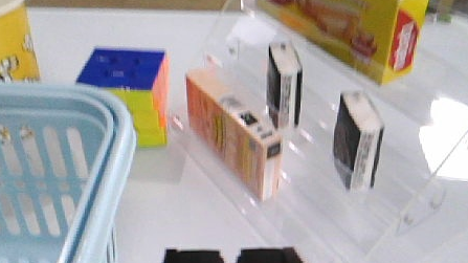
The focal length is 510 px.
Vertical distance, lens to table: 41 cm
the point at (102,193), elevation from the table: 18 cm
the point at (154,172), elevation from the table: 0 cm
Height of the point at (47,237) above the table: 3 cm
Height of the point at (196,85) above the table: 8 cm
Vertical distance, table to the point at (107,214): 18 cm
